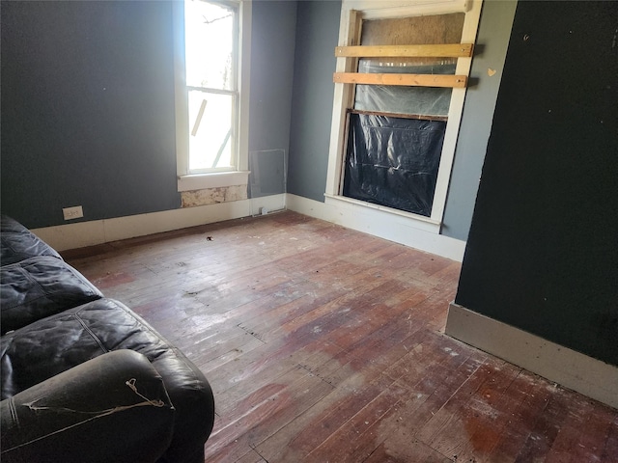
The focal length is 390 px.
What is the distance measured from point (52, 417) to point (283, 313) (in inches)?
67.2

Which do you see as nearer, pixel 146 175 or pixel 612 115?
pixel 612 115

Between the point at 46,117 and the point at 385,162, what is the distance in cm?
289

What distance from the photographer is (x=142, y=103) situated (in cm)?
330

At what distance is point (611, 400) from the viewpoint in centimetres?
179

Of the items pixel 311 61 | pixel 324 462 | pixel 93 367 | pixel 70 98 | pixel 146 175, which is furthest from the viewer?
pixel 311 61

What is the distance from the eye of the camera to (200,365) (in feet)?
6.22

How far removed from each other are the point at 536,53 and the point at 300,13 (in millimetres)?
3121

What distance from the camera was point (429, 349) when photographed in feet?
7.02

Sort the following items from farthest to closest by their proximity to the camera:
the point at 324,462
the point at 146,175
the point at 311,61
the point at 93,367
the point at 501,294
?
the point at 311,61 > the point at 146,175 > the point at 501,294 > the point at 324,462 > the point at 93,367

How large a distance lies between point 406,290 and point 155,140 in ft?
8.27

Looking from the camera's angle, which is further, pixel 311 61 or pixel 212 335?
pixel 311 61

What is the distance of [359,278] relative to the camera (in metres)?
3.00

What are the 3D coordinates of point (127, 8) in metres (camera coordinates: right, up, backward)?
(-1.42, 1.75, -3.02)

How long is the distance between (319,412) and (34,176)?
8.91 feet

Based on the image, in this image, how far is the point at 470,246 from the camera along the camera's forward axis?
6.95ft

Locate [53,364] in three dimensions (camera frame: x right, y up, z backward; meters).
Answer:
(-0.75, -0.39, -1.13)

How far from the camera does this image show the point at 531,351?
199 centimetres

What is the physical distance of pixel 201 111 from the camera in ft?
12.5

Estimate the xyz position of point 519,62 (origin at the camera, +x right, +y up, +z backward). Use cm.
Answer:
(99, 80, -181)

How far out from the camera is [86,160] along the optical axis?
10.2ft

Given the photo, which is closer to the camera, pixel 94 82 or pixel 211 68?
pixel 94 82

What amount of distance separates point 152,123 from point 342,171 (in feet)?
6.46
